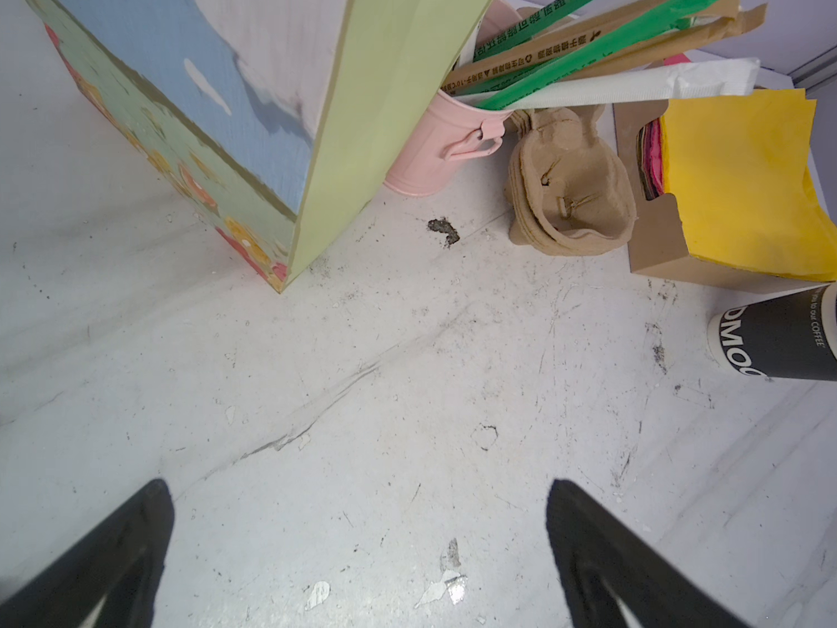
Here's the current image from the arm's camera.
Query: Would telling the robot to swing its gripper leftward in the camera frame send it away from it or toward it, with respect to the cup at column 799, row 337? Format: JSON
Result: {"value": "away from it"}
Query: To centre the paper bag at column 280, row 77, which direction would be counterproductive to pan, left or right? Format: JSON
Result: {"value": "right"}
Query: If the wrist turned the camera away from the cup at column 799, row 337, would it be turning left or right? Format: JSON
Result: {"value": "left"}
